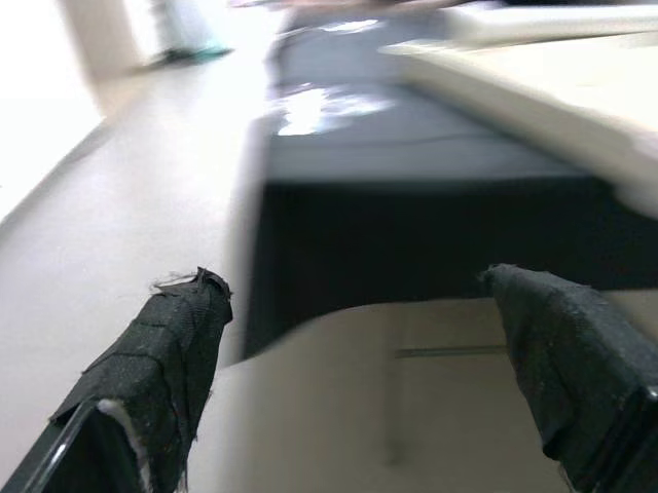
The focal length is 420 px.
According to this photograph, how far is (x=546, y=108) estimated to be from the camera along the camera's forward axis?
0.33 meters

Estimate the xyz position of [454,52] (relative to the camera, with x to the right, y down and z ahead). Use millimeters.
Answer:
(133, -208, 455)

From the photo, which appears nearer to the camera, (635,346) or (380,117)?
(635,346)

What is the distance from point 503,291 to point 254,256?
216 millimetres

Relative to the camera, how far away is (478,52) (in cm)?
46.4

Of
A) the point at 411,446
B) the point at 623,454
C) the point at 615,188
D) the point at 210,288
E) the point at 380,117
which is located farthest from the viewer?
the point at 411,446

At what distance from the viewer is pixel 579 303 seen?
2.95 inches

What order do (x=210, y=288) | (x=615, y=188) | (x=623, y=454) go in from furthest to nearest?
(x=615, y=188) → (x=210, y=288) → (x=623, y=454)

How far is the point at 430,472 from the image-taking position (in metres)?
0.81

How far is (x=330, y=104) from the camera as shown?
45.6cm

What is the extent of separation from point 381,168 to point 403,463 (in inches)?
28.17

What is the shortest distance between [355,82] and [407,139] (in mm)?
198

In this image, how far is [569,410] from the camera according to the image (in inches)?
2.79

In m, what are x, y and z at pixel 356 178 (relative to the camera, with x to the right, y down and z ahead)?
(0.017, -0.047, 0.306)

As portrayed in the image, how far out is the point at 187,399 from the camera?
7.7cm

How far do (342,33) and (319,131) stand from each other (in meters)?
0.52

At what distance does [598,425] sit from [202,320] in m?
0.07

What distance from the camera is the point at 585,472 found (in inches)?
2.62

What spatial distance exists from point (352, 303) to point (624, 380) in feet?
0.83

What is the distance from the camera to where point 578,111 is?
30.1 centimetres

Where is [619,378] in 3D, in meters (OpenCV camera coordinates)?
(0.043, 0.020, 0.062)

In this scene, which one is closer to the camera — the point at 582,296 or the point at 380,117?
the point at 582,296

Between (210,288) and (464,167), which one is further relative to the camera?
(464,167)
